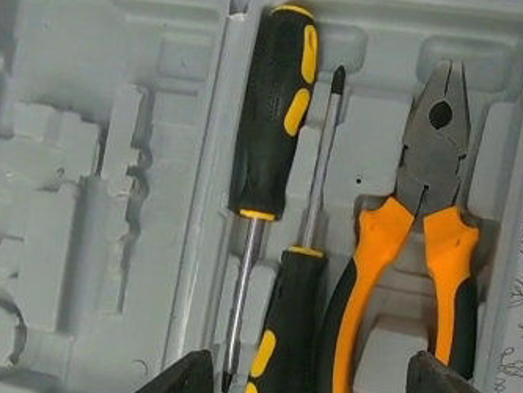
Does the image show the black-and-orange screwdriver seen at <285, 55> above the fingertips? Yes
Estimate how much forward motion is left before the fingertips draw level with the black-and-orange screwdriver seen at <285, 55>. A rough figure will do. 142 millimeters
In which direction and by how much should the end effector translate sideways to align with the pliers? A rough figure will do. 47 millimeters right
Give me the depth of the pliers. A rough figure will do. 231 millimeters
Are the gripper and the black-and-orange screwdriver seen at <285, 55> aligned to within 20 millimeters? Yes
